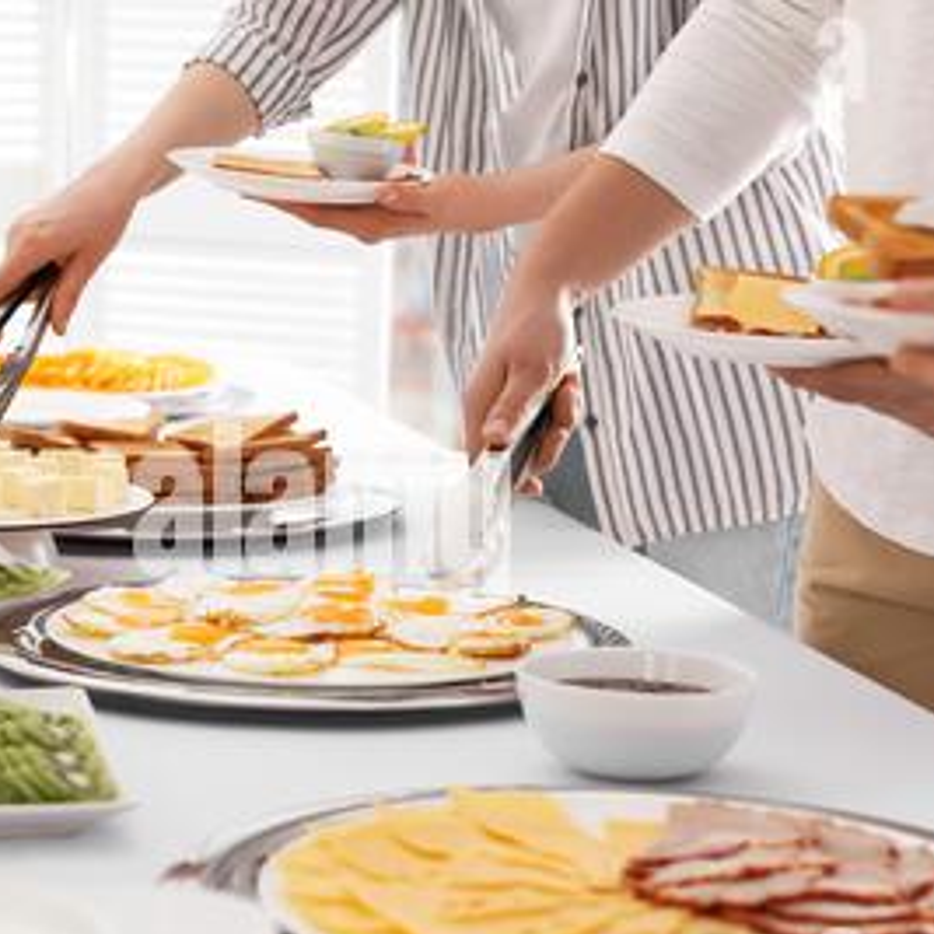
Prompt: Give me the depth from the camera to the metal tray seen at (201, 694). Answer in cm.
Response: It's roughly 232.4 cm from the lens.

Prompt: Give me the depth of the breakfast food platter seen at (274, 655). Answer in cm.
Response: It's roughly 240.0 cm from the lens.

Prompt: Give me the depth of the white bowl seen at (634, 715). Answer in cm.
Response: It's roughly 215.9 cm from the lens.

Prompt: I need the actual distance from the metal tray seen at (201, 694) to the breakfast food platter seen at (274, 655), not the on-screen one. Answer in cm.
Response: Somewhere around 8.9 cm.

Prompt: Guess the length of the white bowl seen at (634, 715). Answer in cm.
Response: 12.0 cm.

